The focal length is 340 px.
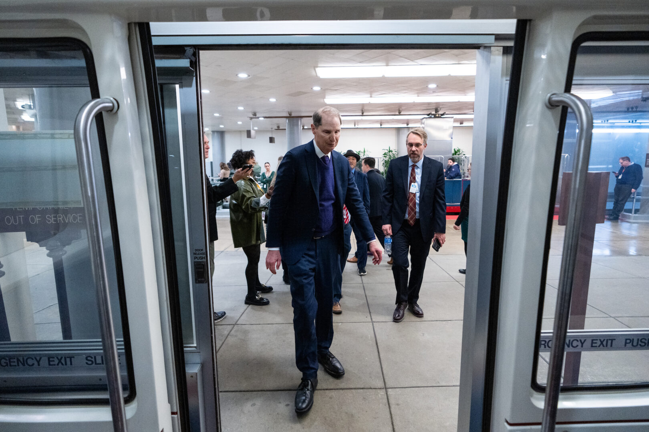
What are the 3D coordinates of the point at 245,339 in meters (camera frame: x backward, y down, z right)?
(-3.66, 1.34, -0.85)

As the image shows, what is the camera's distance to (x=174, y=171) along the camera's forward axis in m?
1.97

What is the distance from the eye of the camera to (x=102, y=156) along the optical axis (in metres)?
1.00

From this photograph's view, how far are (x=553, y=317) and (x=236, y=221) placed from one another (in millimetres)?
3572

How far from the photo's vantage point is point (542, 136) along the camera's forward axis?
0.97m

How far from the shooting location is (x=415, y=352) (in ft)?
10.9

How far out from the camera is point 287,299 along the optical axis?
15.5ft

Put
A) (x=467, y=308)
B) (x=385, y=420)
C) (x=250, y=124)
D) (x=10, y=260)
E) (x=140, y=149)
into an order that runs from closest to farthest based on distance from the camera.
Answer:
(x=140, y=149), (x=10, y=260), (x=467, y=308), (x=385, y=420), (x=250, y=124)

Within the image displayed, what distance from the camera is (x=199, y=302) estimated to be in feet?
6.63

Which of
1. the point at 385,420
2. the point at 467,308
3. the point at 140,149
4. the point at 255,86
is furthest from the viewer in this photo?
the point at 255,86

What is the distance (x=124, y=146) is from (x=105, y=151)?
0.26 ft

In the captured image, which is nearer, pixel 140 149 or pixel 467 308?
pixel 140 149

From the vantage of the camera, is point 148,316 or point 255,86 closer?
point 148,316

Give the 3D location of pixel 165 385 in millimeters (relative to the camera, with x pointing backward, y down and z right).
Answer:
(-1133, 571, -535)

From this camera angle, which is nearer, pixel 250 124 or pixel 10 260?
pixel 10 260

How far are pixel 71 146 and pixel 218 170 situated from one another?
26.3m

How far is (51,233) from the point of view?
1.26 m

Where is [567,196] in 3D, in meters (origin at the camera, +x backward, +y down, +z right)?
(-1.26, -0.07, 0.90)

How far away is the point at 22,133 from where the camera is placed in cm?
117

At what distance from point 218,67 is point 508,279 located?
8.56 meters

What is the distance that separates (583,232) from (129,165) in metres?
1.68

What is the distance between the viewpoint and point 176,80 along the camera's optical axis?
1.87 meters

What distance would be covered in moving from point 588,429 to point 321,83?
1011 centimetres
